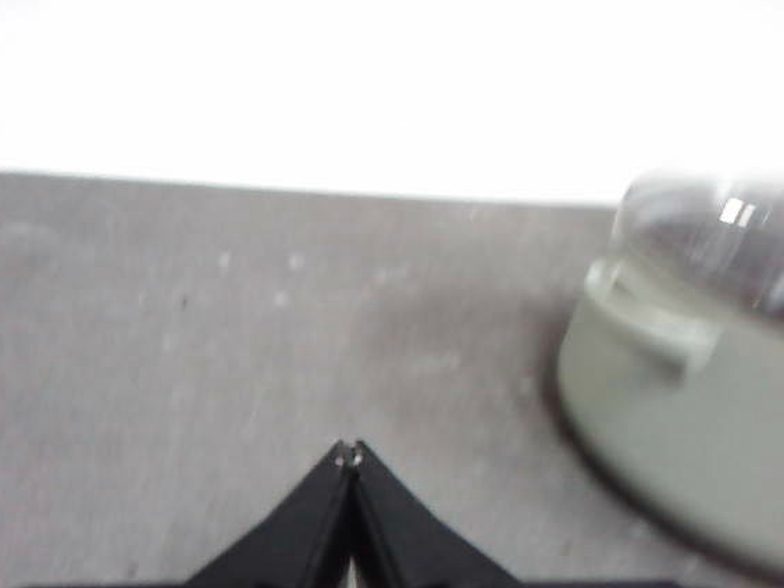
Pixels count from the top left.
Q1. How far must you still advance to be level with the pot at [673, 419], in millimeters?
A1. Approx. 164 mm

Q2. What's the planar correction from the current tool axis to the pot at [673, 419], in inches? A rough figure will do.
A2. 6 in right, 3 in down

